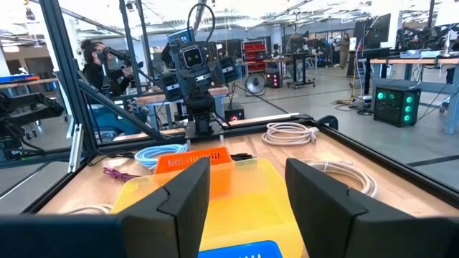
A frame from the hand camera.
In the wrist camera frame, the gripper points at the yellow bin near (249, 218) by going down.
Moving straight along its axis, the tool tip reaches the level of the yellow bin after 0.204 metres.
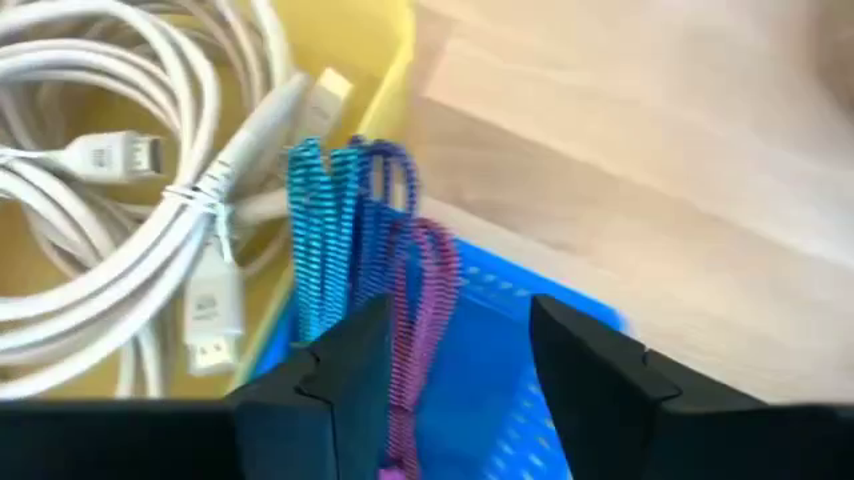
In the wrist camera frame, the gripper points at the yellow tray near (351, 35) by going up.
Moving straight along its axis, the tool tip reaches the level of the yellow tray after 0.151 metres.
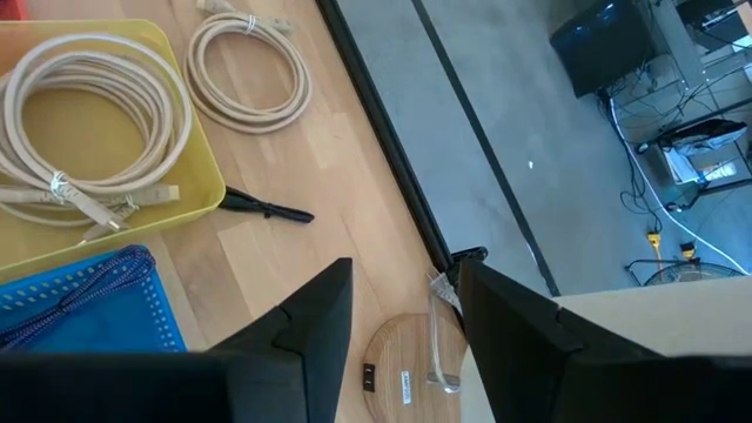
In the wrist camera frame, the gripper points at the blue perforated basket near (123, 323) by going down.
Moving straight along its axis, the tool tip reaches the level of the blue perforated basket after 0.172 metres.
